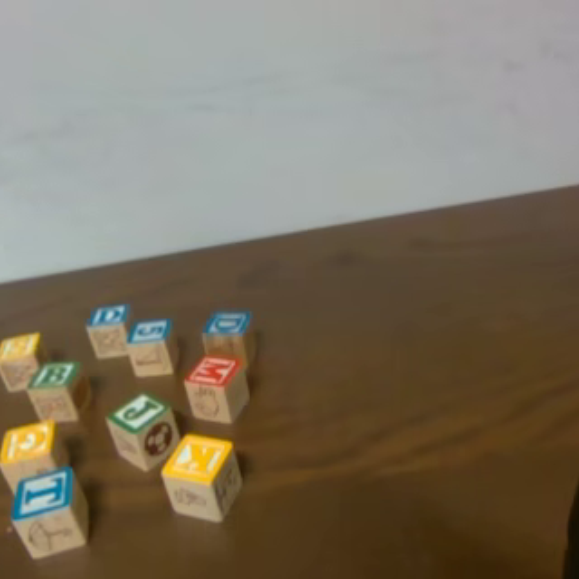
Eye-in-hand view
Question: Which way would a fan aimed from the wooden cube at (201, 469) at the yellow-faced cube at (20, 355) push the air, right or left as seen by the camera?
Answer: left

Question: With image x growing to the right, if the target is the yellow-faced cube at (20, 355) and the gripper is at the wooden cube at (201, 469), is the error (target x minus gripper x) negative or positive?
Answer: negative

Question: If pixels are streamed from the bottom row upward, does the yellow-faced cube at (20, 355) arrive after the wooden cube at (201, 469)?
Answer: yes

